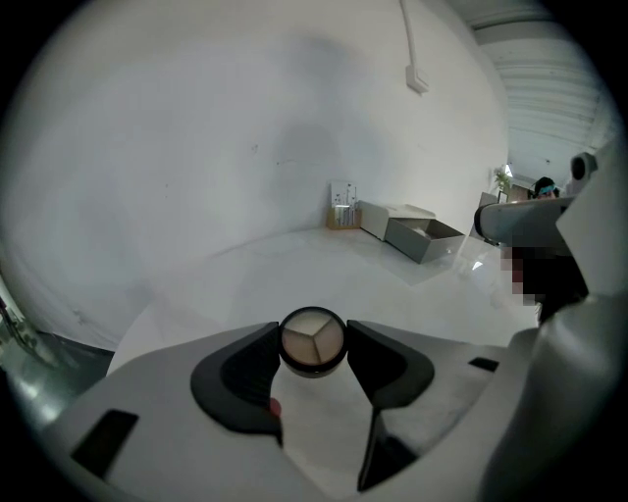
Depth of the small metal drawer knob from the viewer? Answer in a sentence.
No small metal drawer knob in view, so I can't say.
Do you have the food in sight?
no
